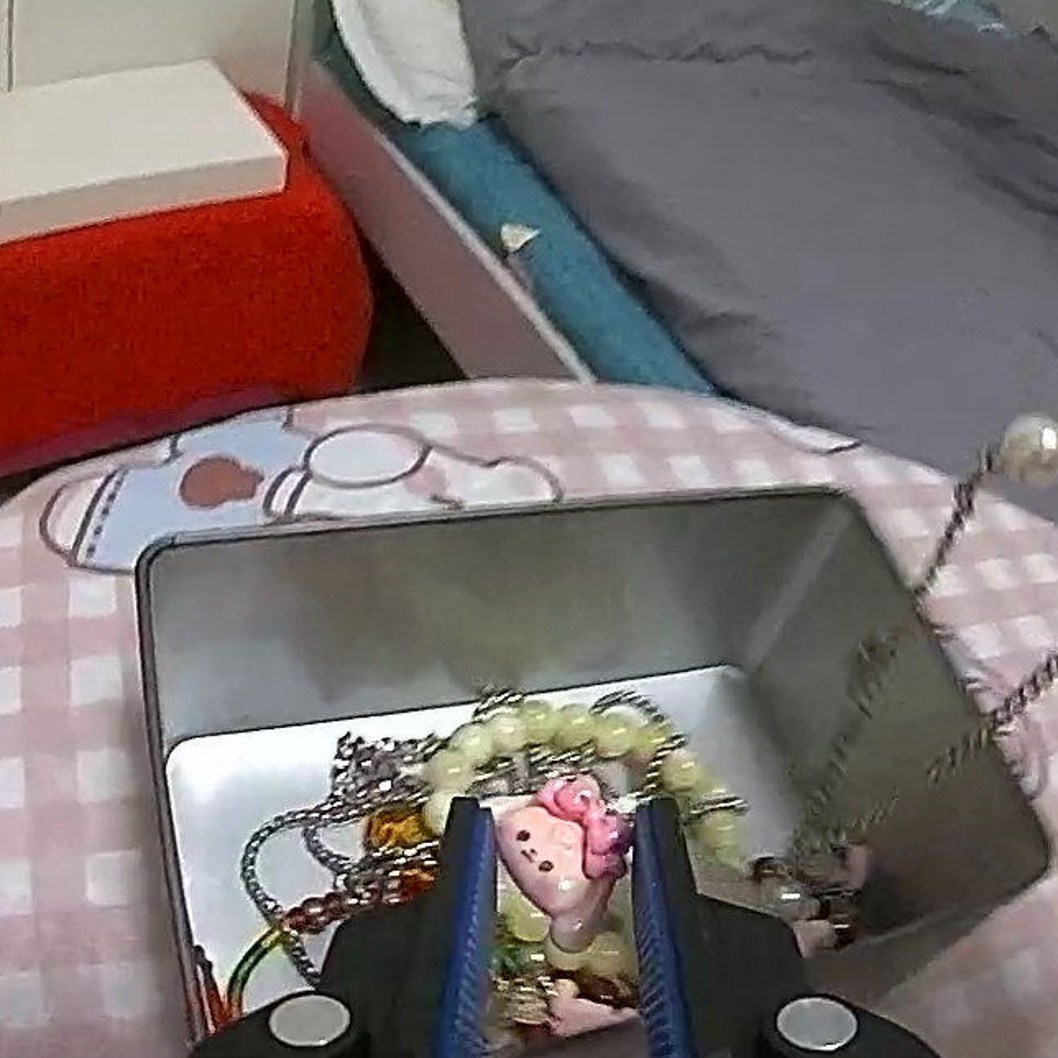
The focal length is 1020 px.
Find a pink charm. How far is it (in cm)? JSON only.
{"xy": [561, 843], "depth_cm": 12.2}
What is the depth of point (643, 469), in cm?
29.2
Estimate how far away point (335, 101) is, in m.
1.121
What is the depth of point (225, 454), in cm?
26.0
